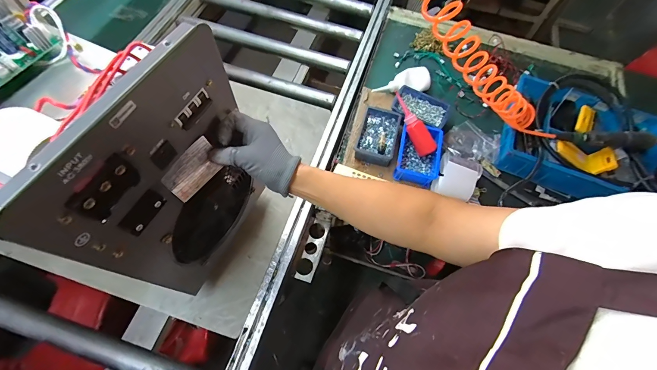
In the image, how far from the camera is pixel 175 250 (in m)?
0.464

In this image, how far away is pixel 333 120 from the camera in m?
0.831

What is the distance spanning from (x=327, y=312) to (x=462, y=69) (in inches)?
44.68

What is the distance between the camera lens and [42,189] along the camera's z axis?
250 mm

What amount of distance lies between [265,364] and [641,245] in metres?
1.278

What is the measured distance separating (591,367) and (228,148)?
389 mm

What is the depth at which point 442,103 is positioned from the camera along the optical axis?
0.803m

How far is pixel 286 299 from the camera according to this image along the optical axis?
133.2 centimetres

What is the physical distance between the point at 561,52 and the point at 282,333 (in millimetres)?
1463

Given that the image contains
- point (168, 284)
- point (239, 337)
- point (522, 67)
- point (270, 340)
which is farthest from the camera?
point (270, 340)

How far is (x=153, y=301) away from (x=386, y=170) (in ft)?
1.879

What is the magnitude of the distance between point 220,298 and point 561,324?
0.594m

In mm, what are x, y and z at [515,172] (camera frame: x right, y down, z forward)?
(474, -33, 755)

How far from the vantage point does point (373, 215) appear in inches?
16.33

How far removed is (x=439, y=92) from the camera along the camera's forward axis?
85.5cm

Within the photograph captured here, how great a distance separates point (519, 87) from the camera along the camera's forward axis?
2.729 ft

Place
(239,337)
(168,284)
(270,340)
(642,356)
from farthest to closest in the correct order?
(270,340) > (239,337) > (168,284) > (642,356)

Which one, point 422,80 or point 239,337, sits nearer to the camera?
point 239,337

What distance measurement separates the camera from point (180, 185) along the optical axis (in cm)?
39.5

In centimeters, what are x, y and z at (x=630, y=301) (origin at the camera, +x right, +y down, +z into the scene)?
(18.0, 6.9, 17.6)

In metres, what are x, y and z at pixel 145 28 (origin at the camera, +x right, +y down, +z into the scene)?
(-0.576, -0.495, 0.975)

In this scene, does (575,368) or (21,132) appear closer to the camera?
(575,368)

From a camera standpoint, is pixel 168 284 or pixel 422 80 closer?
pixel 168 284
